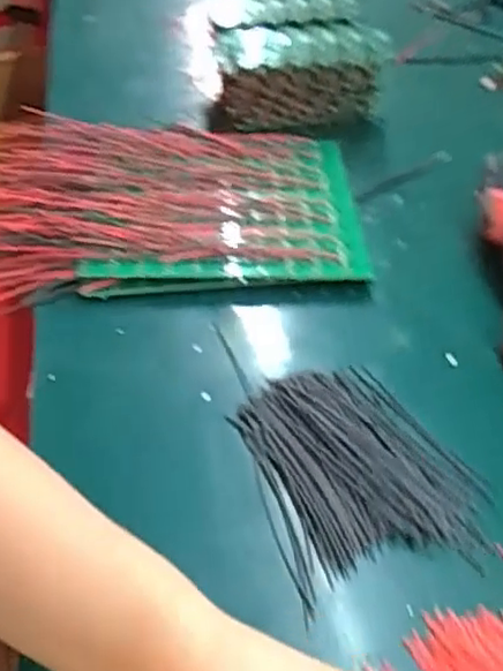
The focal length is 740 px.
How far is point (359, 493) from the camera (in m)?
0.411
